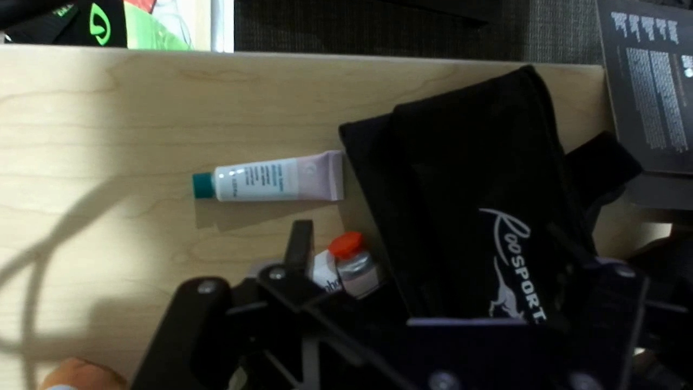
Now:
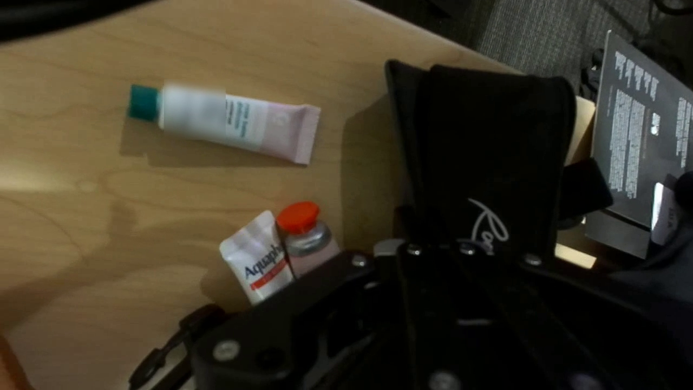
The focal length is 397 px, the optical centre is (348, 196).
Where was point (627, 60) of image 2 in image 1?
[628, 16]
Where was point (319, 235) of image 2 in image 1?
[365, 258]
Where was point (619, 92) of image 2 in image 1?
[629, 50]
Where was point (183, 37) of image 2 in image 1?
[222, 129]
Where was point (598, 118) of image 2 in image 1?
[611, 84]
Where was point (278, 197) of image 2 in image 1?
[325, 232]
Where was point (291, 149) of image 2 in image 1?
[325, 190]
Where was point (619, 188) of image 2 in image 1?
[663, 145]
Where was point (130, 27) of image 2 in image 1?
[184, 133]
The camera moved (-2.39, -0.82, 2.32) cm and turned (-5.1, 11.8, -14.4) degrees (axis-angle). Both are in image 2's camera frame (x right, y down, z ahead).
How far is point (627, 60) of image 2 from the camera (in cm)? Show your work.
In image 1: (628, 16)
Lens distortion: small
With the camera's turn undone = (628, 16) rotated by (5.1, -11.8, 14.4) degrees = (563, 57)
Shift in x = 563 - 627 = -64 px
Pixels from centre = 563 - 348 = 215 px
Depth = (focal length * move right - pixels from centre * move ahead) / shift = (397 * (-2.39) - 215 * 2.32) / (-64) = (-948.83 - 498.8) / (-64) = -1447.63 / (-64) = 22.6 cm
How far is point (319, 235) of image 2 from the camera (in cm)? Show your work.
In image 1: (365, 258)
Lens distortion: small
With the camera's turn undone = (365, 258) rotated by (5.1, -11.8, 14.4) degrees = (272, 215)
Shift in x = 272 - 319 = -47 px
Pixels from centre = 272 - 348 = -76 px
Depth = (focal length * move right - pixels from centre * move ahead) / shift = (397 * (-2.39) - (-76) * 2.32) / (-47) = (-948.83 - (-176.32)) / (-47) = -772.51 / (-47) = 16.4 cm
